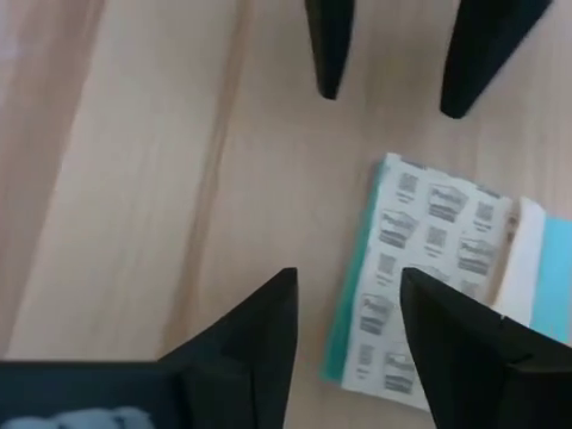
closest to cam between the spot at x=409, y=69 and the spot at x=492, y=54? The spot at x=492, y=54 is nearer the lens.
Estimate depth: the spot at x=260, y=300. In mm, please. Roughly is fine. Estimated at 83 mm.
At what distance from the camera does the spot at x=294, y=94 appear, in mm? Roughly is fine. Around 137 mm.
